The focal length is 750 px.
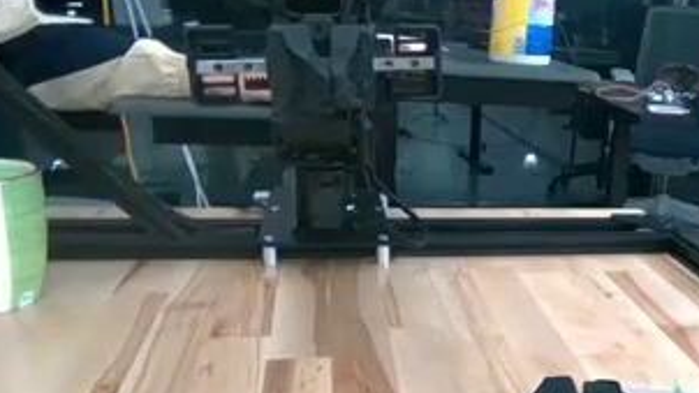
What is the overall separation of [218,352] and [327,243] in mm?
218

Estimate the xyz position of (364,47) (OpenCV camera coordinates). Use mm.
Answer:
(14, -108, 574)

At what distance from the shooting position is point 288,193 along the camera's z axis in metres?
0.812

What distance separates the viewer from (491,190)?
3354 millimetres

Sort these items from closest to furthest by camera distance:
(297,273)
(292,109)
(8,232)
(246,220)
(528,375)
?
(528,375)
(292,109)
(8,232)
(297,273)
(246,220)

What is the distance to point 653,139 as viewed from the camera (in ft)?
7.580

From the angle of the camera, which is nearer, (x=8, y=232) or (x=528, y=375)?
(x=528, y=375)

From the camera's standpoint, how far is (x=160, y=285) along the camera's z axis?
0.693 meters

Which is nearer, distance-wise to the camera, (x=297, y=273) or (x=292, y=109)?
(x=292, y=109)

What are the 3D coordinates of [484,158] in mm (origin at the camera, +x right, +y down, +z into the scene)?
(616, -175, 3403)

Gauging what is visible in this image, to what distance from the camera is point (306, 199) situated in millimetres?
751

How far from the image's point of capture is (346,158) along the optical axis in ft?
2.389

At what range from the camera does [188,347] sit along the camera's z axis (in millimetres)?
570

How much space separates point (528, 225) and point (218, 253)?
33.3 centimetres

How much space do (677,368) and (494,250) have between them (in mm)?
293

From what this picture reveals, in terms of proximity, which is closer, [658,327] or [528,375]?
[528,375]

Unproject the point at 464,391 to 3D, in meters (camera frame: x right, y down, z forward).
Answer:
(0.076, 0.131, 0.491)

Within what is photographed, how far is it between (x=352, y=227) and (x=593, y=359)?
1.011 feet

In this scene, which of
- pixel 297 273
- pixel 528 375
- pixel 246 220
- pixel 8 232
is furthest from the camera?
pixel 246 220

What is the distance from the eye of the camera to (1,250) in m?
0.634

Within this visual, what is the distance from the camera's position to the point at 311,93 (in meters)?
0.556

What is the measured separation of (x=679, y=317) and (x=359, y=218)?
328mm

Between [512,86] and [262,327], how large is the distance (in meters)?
0.876
